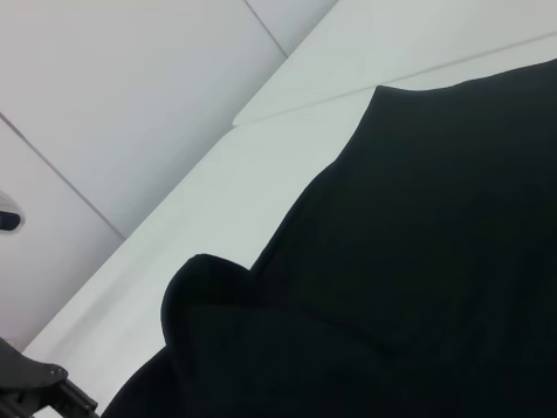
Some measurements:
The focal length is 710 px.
How far away does the spot at x=142, y=192 sit from the point where this was shot?
A. 1.031m B. 2.251m
Answer:
A. 1.031m
Check whether the spot at x=415, y=350 lies at a greater depth than the spot at x=34, y=266.
A. Yes B. No
Answer:
B. No
Is the spot at x=511, y=90 set back farther from the camera than the spot at x=108, y=242?
A. No B. Yes
Answer:
A. No
Work out how far the spot at x=164, y=19 is from the camera's viewpoint.
A. 1.443m B. 2.022m C. 1.030m
Answer:
C. 1.030m
Give me the depth of the spot at x=277, y=80.
A. 4.357m B. 2.147m C. 8.838m D. 1.058m
Answer:
D. 1.058m
